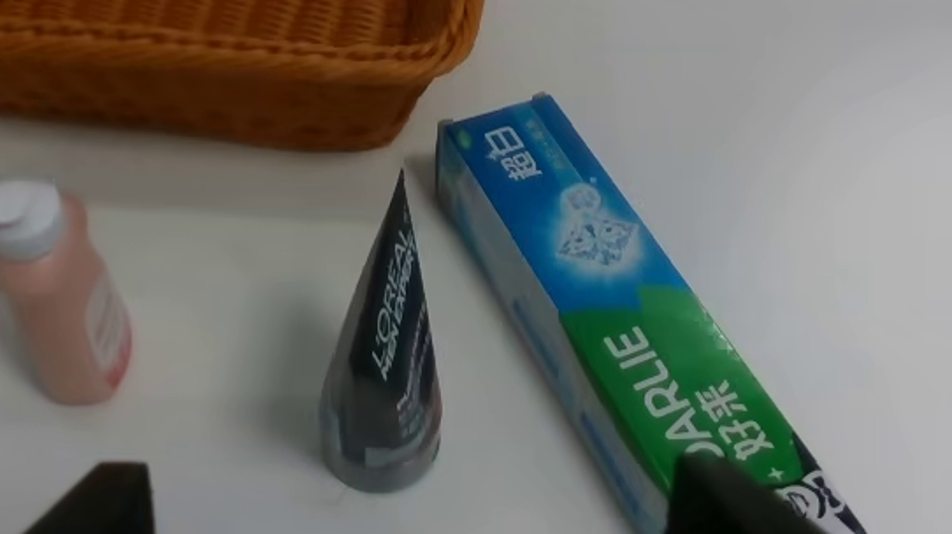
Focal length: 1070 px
If the picture stays fixed, which way must the frame move to put the toothpaste box at (654, 383) in the centre, left or right?
a. left
b. right
b
If a hand at the photo's centre retreats from the bottle at (44, 264), does it go left or right?
a. left
b. right
b
To push the bottle at (44, 264) out of the shot without it ever being centred, should the camera turn left or right?
a. right
b. left
a
If this photo were flipped left-to-right, on which side would the toothpaste box at (654, 383) appear, right or left?
a. left
b. right
a
